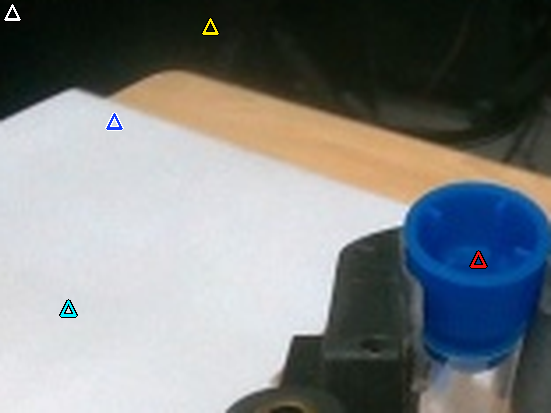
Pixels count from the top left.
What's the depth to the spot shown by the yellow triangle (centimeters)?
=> 164.8
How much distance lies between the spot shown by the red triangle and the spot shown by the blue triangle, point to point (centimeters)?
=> 54.3
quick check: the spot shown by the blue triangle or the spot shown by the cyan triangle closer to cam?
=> spot shown by the cyan triangle
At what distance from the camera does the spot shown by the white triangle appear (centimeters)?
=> 123.0
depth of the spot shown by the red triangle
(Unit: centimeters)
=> 8.2
